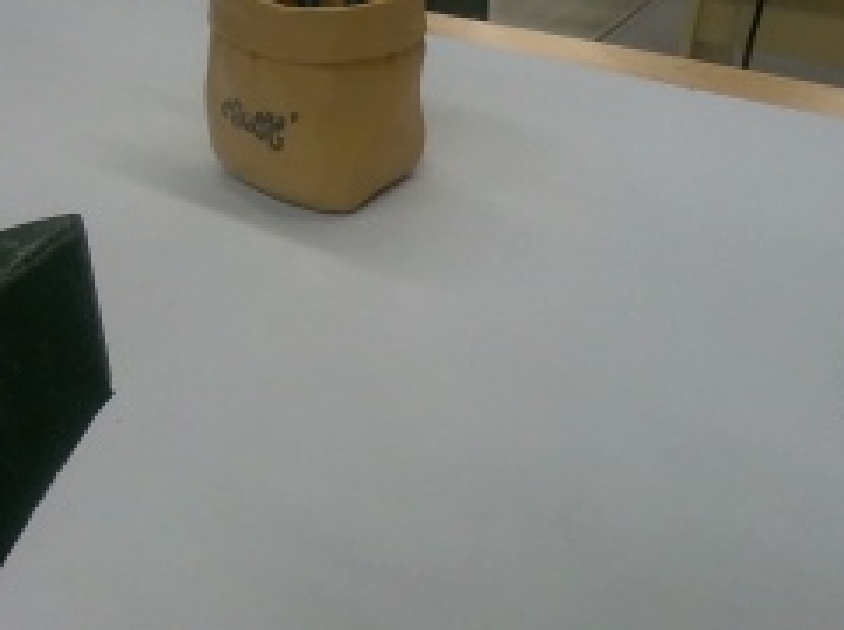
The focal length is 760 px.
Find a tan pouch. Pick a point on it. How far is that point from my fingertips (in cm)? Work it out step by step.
Where the fingertips would meet: pixel (486, 303), depth ≈ 11.2 cm
Tan pouch: pixel (309, 68), depth ≈ 25.1 cm
Ahead = object depth - fingertip depth = 25.1 - 11.2 = 13.9 cm
Right of the fingertips ≈ -4.7 cm
Down from the fingertips ≈ -7.0 cm
Total distance = sqrt(ahead^2 + right^2 + down^2) = sqrt(13.9^2 + (-4.7)^2 + (-7.0)^2) = 16.3 cm
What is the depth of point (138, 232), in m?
0.272
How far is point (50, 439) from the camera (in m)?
0.077
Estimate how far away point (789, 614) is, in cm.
15.4
